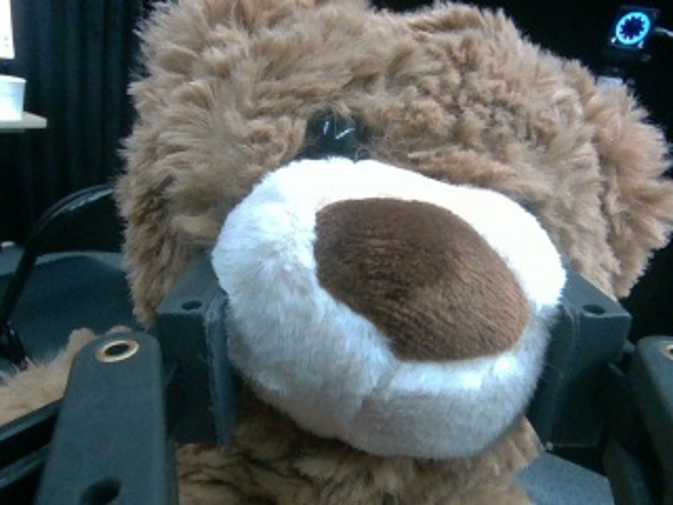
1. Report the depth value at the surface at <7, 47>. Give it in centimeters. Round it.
137 cm
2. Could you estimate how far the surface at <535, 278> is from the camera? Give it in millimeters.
82 mm
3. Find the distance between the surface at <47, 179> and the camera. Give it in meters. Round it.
2.00 m
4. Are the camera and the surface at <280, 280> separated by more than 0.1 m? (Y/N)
N
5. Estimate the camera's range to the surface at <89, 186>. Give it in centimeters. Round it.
217 cm
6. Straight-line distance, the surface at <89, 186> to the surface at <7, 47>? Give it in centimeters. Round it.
88 cm
